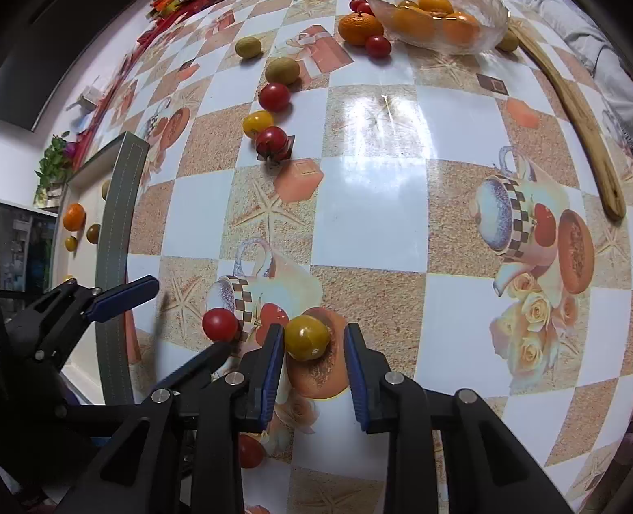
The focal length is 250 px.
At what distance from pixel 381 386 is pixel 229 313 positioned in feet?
0.328

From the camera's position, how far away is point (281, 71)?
146 millimetres

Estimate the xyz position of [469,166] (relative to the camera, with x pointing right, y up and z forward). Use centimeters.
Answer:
(8.8, 5.3, 11.9)

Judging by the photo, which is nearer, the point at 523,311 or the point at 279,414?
the point at 523,311

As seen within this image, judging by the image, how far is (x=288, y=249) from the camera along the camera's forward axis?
0.465 feet

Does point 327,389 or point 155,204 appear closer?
point 327,389

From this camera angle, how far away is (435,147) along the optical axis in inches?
4.96

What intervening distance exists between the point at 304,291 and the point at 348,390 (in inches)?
2.35

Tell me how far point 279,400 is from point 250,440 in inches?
1.44

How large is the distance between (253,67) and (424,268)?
22.6cm

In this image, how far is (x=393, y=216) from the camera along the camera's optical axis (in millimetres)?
128

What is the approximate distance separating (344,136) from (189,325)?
0.534 feet

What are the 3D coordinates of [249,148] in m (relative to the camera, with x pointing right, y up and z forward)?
(-0.047, 0.078, 0.162)

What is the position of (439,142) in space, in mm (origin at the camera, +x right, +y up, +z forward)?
(74, 70, 126)

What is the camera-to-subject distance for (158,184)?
188mm

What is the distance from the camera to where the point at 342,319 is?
128 millimetres

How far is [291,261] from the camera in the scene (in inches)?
5.52

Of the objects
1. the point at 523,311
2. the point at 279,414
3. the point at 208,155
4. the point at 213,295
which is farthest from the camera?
the point at 208,155

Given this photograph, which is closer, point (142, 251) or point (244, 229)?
point (244, 229)

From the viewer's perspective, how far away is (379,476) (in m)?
0.105

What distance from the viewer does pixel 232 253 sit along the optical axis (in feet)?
0.499

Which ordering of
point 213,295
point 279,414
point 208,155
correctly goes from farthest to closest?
point 208,155, point 213,295, point 279,414

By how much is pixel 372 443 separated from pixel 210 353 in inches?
4.09
